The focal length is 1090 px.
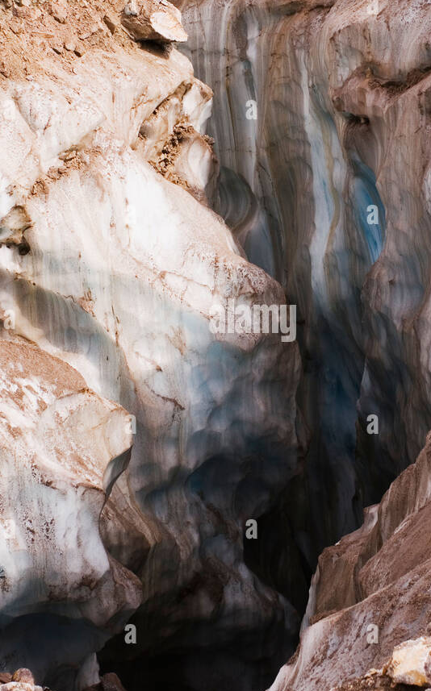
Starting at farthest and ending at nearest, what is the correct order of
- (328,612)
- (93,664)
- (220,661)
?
(220,661) > (93,664) > (328,612)

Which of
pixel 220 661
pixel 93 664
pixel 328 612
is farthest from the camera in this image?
pixel 220 661

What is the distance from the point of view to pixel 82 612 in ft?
34.9

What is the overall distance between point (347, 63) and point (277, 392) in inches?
161

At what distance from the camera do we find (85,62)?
484 inches

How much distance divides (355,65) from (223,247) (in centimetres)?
284

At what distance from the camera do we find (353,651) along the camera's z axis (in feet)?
23.0

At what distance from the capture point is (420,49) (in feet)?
40.5

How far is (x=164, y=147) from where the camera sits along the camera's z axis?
13104 millimetres

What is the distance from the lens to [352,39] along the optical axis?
13.0m

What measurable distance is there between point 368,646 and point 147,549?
5.22 metres

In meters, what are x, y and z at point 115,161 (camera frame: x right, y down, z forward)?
(-1.07, -1.98, 11.79)

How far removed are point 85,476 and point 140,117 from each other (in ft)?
14.4

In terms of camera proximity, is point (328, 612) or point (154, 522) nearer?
point (328, 612)

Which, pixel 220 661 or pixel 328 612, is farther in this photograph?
pixel 220 661

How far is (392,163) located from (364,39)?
155 cm

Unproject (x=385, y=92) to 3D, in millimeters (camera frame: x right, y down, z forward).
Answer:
(1998, -2979, 12771)

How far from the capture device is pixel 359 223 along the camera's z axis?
13.9 m

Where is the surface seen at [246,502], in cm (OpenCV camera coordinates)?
(39, 198, 1370)

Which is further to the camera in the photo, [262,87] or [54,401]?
[262,87]

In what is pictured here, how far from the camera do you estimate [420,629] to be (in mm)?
6389

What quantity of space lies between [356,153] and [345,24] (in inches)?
61.0

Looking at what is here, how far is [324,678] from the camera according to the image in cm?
709
